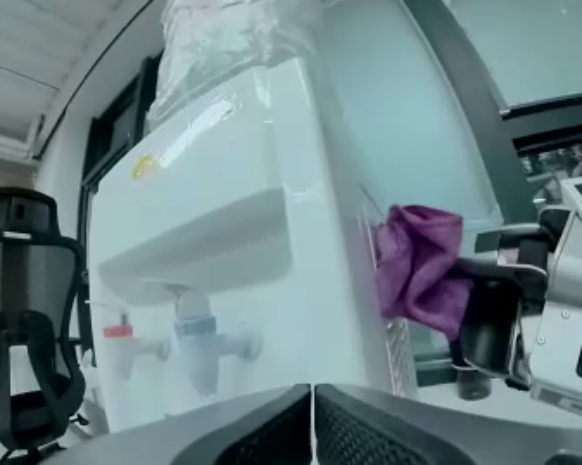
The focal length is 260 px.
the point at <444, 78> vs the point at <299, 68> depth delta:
55.0 centimeters
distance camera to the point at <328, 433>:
8.5 centimeters
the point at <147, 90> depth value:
163.3 centimeters
